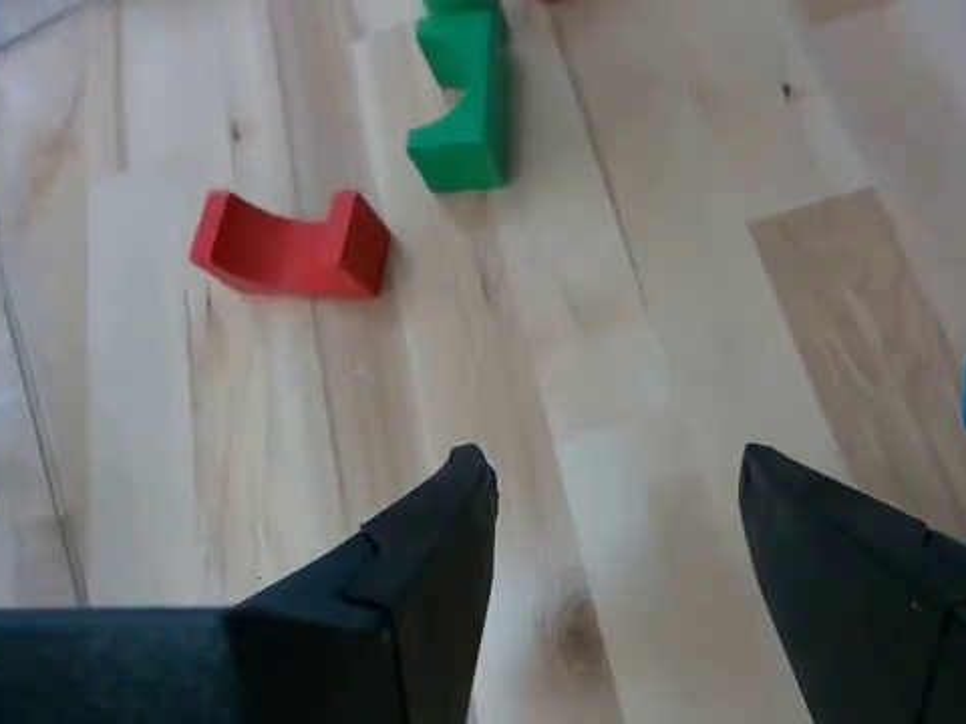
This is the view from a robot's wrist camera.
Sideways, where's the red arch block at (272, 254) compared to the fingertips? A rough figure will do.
Left 5 inches.

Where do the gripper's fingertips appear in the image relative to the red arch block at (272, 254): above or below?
Below.

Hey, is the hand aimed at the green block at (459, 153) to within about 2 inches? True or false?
False.

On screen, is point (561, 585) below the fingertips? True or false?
True.

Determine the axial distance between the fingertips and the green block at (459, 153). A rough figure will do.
6 inches.

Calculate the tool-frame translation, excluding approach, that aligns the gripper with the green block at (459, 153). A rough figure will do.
Left 2 inches; up 2 inches.

